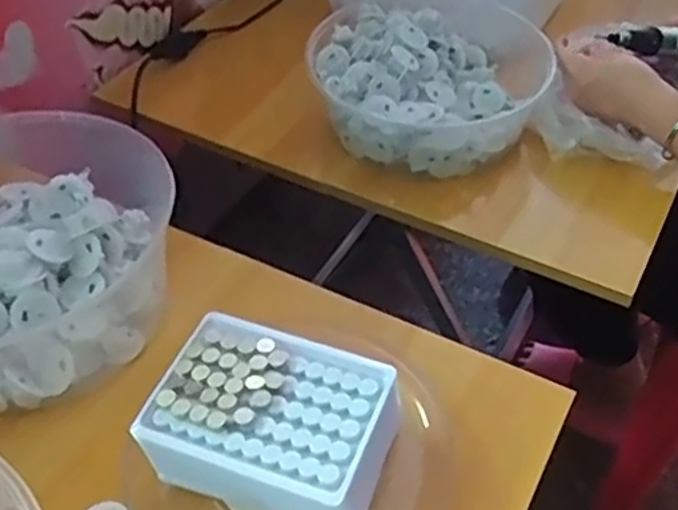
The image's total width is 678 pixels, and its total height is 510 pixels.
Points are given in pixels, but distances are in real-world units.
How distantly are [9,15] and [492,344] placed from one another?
860 millimetres

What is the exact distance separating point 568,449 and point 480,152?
24.89 inches

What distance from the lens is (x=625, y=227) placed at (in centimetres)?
80.5

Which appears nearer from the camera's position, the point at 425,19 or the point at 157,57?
the point at 425,19

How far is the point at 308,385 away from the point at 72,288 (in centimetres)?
20.0

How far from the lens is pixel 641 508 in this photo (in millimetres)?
1135

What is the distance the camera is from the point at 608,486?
1.146 meters

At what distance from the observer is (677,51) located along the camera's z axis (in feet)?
2.673

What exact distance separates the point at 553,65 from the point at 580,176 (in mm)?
113

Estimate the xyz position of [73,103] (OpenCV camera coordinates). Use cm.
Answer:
(-28.0, -16.0, 81.9)

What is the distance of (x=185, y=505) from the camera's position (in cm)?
45.5

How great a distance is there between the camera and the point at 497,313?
4.224 ft

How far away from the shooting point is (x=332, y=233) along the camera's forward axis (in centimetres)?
116.9

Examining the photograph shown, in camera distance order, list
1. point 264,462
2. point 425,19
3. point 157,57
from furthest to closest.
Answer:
point 157,57 > point 425,19 > point 264,462

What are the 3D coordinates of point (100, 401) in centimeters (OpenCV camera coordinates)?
(-16.3, 10.1, 52.1)

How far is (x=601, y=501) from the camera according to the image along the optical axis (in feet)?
3.795

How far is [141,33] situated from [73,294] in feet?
1.475

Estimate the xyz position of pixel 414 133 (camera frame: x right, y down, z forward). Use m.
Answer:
(0.068, -0.108, 0.678)

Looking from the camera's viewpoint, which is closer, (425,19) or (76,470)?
(76,470)

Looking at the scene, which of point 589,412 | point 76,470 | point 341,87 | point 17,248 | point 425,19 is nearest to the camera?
point 76,470

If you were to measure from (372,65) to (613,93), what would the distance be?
0.239 metres

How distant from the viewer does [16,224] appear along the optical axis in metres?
0.574

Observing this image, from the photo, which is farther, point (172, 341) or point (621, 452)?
point (621, 452)
